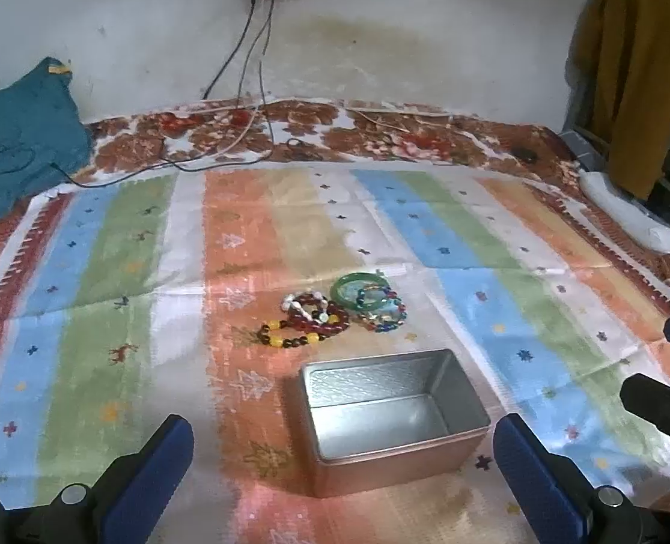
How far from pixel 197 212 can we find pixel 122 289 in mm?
212

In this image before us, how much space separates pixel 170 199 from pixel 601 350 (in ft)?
2.475

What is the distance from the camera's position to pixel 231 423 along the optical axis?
0.959 ft

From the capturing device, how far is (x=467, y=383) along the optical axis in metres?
0.289

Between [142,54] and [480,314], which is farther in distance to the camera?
[142,54]

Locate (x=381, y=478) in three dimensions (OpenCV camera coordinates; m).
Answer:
(0.036, 0.158, 0.250)

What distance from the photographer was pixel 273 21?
2.875 feet

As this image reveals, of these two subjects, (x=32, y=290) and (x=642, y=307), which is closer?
(x=32, y=290)

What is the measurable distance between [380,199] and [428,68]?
0.667 metres

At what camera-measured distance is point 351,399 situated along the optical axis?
1.063 ft

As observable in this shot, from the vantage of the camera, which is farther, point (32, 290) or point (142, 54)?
point (142, 54)

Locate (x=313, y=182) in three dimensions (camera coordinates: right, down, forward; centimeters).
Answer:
(-4.3, -18.0, 72.8)

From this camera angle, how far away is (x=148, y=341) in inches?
14.20

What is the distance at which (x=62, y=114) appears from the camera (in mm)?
750

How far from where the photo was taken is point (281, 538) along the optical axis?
0.707ft

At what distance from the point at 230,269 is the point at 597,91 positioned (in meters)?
1.367

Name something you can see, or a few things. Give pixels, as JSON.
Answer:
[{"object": "teal garment", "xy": [18, 142]}, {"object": "green bangle", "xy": [350, 296]}]

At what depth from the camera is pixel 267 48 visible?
3.032 feet
